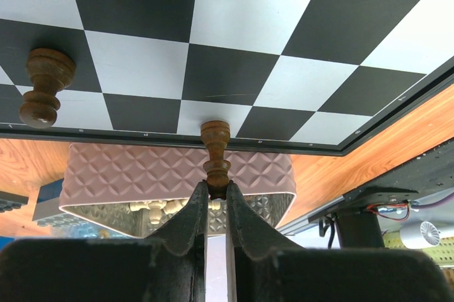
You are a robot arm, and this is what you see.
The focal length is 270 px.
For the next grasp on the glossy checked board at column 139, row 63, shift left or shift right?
left
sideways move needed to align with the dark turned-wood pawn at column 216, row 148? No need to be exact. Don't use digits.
left: one millimetre
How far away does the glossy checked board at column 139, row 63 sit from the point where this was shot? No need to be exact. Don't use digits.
one hundred seven millimetres
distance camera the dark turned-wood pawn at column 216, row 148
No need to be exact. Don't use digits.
one hundred forty-four millimetres
